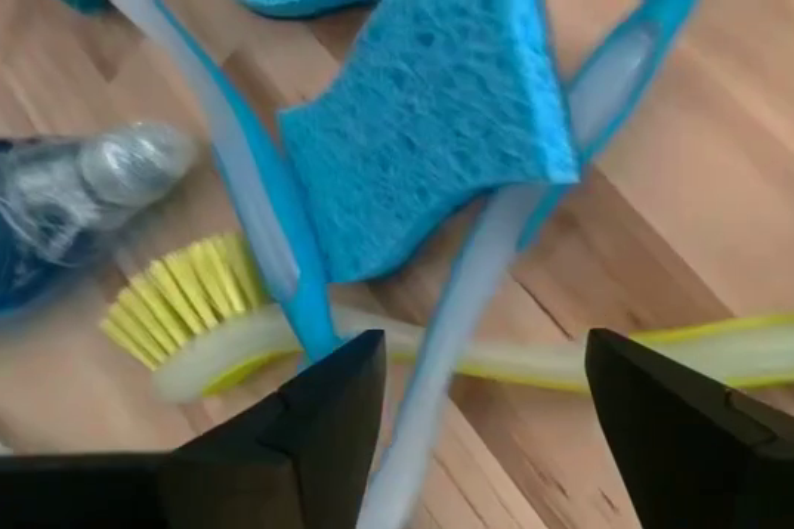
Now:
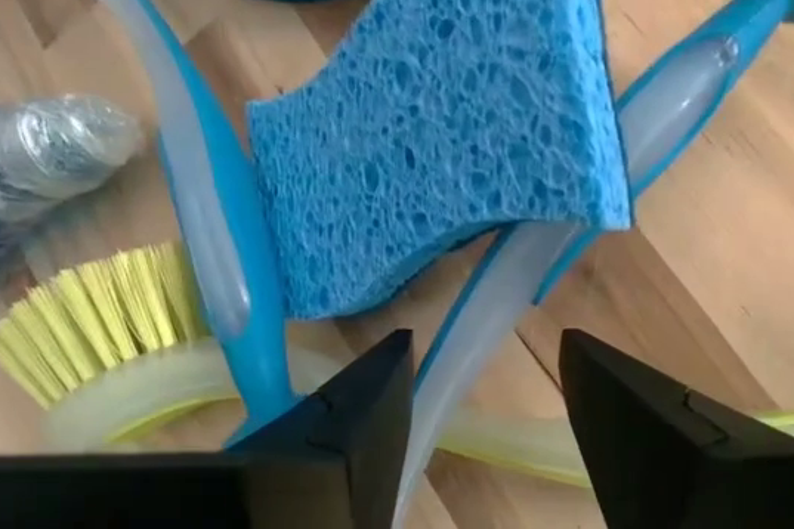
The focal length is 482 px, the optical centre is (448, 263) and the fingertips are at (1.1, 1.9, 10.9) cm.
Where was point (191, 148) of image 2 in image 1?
[240, 155]
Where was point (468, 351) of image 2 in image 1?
[472, 295]
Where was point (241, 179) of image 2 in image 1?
[282, 176]
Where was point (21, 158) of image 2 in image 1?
[110, 178]
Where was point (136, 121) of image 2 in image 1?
[190, 138]
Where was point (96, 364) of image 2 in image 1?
[187, 332]
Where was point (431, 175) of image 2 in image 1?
[426, 156]
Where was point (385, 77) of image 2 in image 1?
[386, 82]
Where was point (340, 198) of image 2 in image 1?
[361, 183]
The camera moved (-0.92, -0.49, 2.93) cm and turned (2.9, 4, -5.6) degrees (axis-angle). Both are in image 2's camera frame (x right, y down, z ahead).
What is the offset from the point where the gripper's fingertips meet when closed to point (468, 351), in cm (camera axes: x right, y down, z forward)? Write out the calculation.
Match in image 1: (472, 295)
Lens distortion: small
Without the rotation = (472, 295) rotated by (-2.9, -4, 5.6) degrees = (434, 320)
Parallax in x = 434 − 468 = -34 px
Pixels from centre = 434 − 448 = -14 px
Depth = (focal length × move right − pixels from centre × move ahead) / parallax = (482 × (-0.92) − (-14) × 2.93) / (-34) = (-443.44 − (-41.02)) / (-34) = -402.42 / (-34) = 11.8 cm
Right of the camera = (x − centre x) × depth / focal length = (468 − 448) × 11.8 / 482 = 0.5 cm
Down from the camera = (y − centre y) × depth / focal length = (351 − 263) × 11.8 / 482 = 2.2 cm
Offset = (right, down, depth) − fingertips = (0.5, 2.2, 11.8) − (1.1, 1.9, 10.9) = (-0.6, 0.3, 0.9) cm
If I closed now, would that point be between the fingertips? maybe
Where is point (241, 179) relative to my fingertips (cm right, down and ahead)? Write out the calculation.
Match in image 1: (282, 176)
Lens distortion: small, but there's too little parallax to triangulate reliably
Estimated depth ≈ 13.4 cm
Right of the camera = (x − centre x) × depth / focal length = (241 − 448) × 13.4 / 482 = -5.8 cm
Down from the camera = (y − centre y) × depth / focal length = (179 − 263) × 13.4 / 482 = -2.3 cm
Offset = (right, down, depth) − fingertips = (-5.8, -2.3, 13.4) − (1.1, 1.9, 10.9) = (-6.9, -4.2, 2.5) cm
If I closed now, would that point be between the fingertips? no
